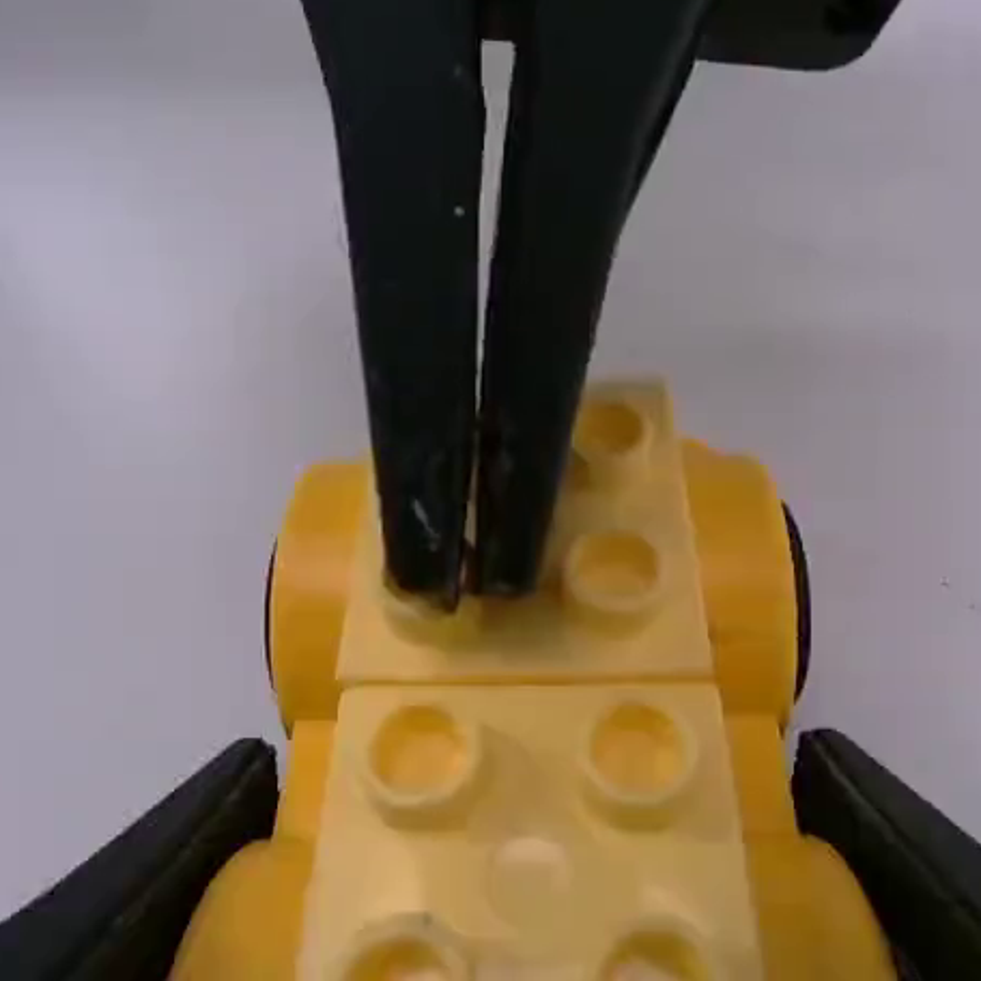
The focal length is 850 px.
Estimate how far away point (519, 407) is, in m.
0.062
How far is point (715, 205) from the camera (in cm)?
19.3
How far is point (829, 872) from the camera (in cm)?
6.8
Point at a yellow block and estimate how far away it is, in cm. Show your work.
Location: (547, 831)
Opposite edges: (321, 832), (738, 832)
Size in the image = 738 - 321 = 417 px
Actual size: about 3.1 cm
Depth = focal length * actual size / size in the image = 850 * 3.1 / 417 = 6.3 cm
